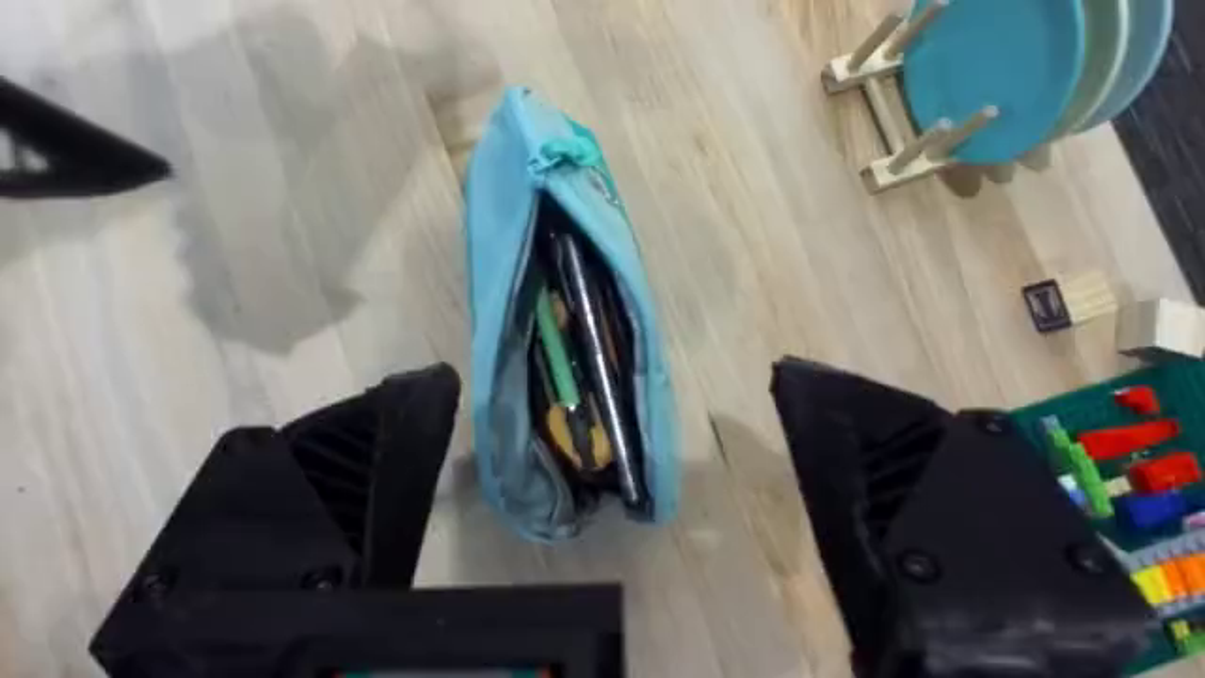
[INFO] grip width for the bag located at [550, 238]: 3.3 inches
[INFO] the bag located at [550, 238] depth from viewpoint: 13.7 inches
